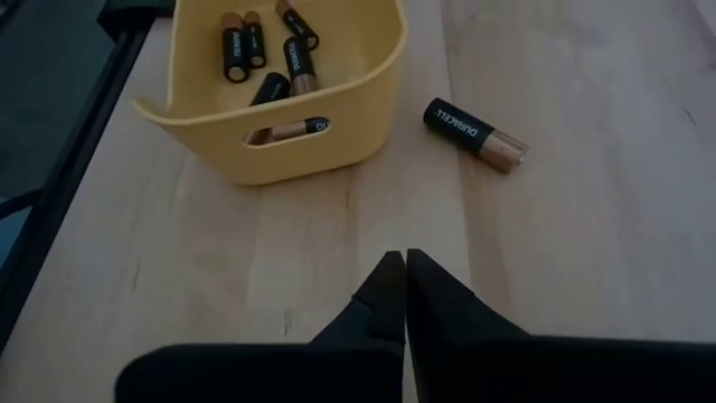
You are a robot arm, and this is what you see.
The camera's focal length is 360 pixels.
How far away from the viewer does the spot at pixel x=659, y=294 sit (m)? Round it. 0.13 m
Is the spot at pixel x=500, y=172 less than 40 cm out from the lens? Yes
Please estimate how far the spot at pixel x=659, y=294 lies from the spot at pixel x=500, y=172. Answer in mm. 73 mm
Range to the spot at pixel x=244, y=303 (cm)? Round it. 15 cm
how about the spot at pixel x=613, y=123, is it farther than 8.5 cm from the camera Yes
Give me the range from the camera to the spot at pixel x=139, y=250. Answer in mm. 168 mm
